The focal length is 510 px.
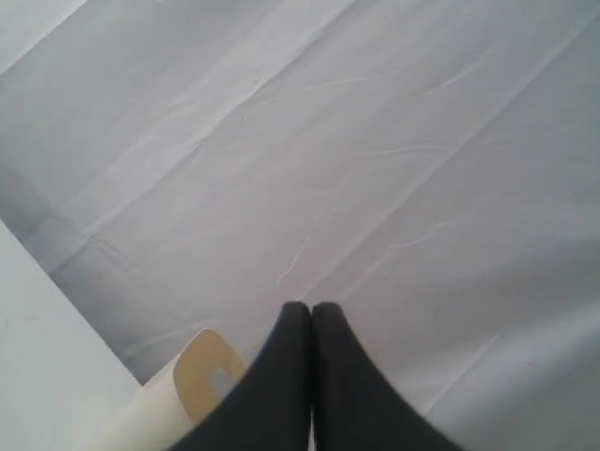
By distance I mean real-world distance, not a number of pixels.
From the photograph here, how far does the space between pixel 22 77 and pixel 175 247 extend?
332 millimetres

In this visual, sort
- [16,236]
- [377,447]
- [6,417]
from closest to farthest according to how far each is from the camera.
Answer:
[377,447] < [6,417] < [16,236]

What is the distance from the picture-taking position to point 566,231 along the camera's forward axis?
77.0 centimetres

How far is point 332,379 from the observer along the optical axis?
85 millimetres

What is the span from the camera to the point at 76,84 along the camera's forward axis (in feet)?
2.46

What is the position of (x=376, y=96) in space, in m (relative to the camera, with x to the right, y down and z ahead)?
(0.114, -0.193, 0.759)

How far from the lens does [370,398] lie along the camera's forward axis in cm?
7.9

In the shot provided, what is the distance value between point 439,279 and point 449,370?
135 mm

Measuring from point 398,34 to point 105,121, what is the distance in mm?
450

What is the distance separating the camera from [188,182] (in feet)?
2.49

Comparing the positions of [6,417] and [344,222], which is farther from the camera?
[344,222]

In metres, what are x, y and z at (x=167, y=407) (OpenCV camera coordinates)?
(-0.107, 0.147, 0.426)

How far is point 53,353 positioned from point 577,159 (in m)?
0.76

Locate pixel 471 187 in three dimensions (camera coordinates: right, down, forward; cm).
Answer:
(25.6, -5.7, 76.6)

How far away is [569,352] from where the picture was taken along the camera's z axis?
776 millimetres

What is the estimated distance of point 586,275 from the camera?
0.77 m

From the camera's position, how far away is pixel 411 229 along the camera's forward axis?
0.77m

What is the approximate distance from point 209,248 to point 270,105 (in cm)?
23.1

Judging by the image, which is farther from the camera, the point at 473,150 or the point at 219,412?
the point at 473,150

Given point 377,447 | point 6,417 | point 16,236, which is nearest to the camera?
point 377,447

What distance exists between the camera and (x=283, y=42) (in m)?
0.75

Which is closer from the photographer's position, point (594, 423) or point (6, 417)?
point (6, 417)

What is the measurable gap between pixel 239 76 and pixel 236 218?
8.29 inches
